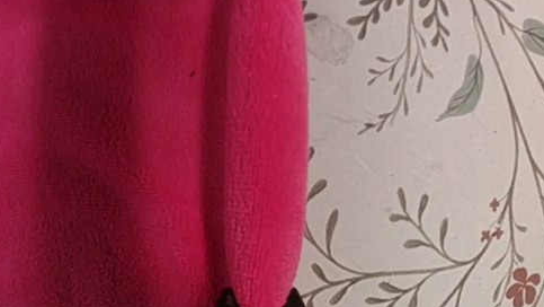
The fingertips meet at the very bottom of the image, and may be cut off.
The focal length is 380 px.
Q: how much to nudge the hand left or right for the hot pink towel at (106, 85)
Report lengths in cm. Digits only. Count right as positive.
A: -5
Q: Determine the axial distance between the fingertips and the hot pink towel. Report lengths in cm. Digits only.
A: 5
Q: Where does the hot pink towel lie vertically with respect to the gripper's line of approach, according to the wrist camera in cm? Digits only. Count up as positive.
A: 4
